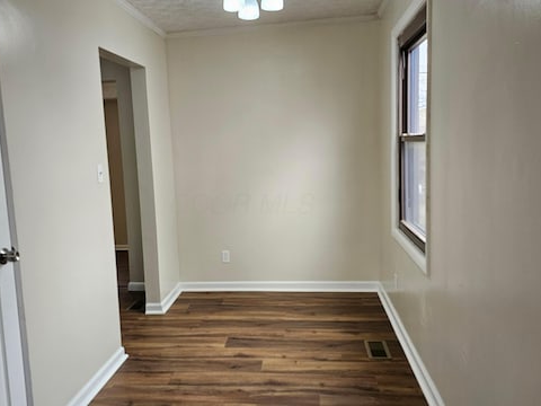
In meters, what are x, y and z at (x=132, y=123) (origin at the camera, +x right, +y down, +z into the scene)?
(-1.32, -0.76, 4.24)

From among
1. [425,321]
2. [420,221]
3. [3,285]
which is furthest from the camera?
[420,221]

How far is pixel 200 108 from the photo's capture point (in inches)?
167

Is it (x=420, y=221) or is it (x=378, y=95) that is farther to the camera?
(x=378, y=95)

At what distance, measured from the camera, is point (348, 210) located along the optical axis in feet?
14.0

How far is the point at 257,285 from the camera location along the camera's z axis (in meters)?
4.44

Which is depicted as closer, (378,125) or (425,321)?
(425,321)

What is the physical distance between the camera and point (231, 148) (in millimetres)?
4274

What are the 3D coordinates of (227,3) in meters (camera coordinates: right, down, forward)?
(-0.26, -1.18, 2.67)

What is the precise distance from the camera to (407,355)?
2.99 meters

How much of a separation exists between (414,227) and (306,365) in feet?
3.95

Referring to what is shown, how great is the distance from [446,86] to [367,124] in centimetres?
204

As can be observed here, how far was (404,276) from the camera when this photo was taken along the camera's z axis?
3178 mm

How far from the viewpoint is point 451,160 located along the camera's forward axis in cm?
208

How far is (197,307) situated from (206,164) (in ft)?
4.40

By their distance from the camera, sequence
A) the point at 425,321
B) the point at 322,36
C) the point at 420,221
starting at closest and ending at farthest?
1. the point at 425,321
2. the point at 420,221
3. the point at 322,36

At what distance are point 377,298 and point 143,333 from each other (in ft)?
6.80

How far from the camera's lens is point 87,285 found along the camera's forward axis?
2.59m

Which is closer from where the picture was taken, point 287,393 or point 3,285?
point 3,285

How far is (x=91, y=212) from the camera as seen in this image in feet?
8.74

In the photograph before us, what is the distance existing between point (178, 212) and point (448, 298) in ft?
9.37

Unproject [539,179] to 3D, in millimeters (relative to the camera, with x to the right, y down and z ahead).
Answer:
(728, -63, 1277)

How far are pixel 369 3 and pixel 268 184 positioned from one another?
1744mm
